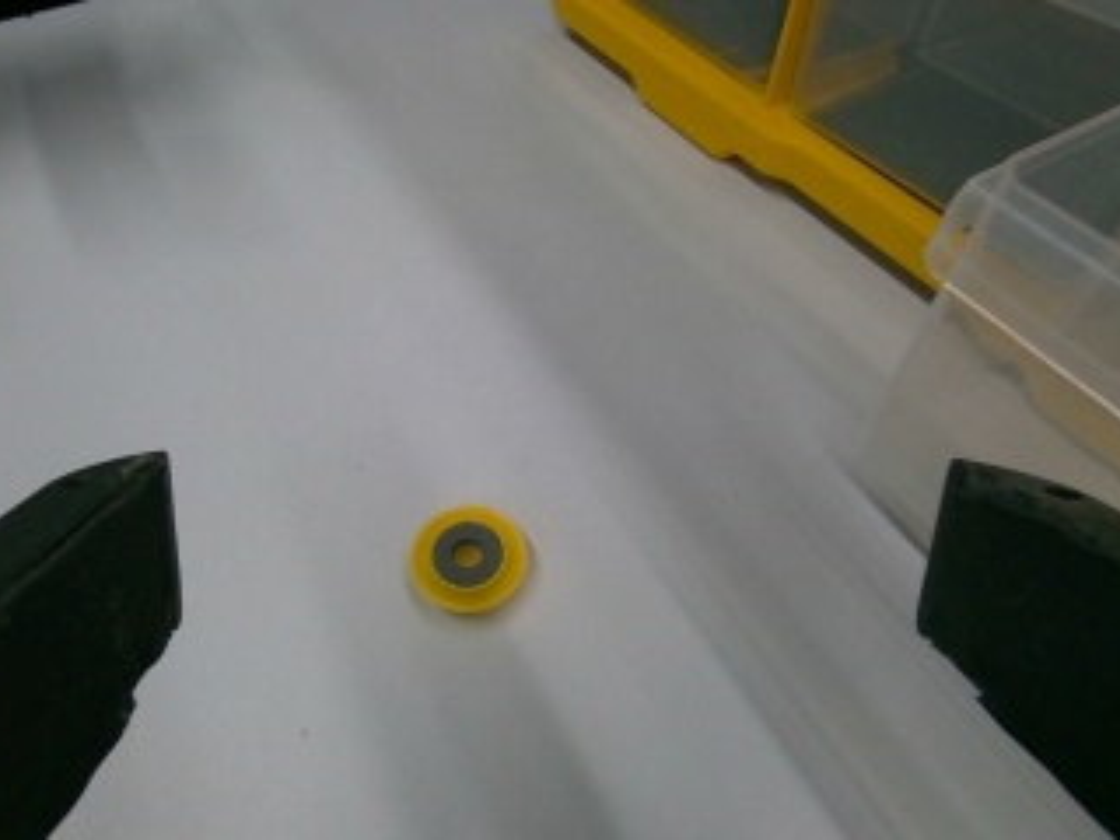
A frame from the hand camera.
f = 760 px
<question>Depth estimate for the yellow disc at (470, 554), please. (in centimetres)</question>
<answer>19.8 cm</answer>
<question>Set the gripper width for the yellow disc at (470, 554): how wide is it? (in centimetres)</question>
<answer>3.0 cm</answer>
